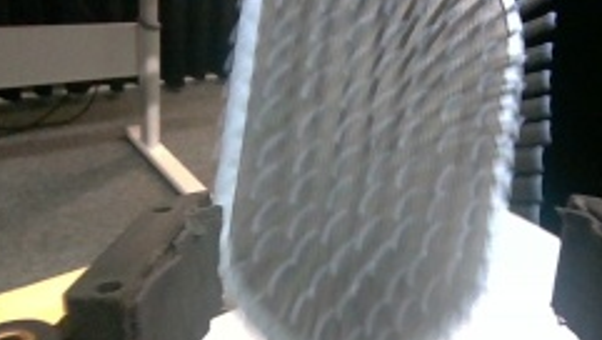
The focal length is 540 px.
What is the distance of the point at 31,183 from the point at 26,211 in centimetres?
13.1

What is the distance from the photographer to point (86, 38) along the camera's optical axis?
59.46 inches

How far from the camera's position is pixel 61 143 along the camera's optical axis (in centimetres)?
174.0

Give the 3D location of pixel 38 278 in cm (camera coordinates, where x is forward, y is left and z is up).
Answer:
(121.9, 57.7, -24.2)

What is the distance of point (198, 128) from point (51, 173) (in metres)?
0.515

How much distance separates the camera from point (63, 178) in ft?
5.170

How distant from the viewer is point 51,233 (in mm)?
1359

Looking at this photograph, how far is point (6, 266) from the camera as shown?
4.065 ft

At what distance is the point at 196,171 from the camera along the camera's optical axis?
1676mm

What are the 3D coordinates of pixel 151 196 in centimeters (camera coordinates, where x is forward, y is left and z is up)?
(154.4, 41.5, -7.6)

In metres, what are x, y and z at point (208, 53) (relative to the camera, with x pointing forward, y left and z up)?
(2.230, 0.363, 0.457)

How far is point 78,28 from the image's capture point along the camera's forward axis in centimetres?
148.8

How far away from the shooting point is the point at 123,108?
79.26 inches

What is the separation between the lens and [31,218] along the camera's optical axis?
1.402 m
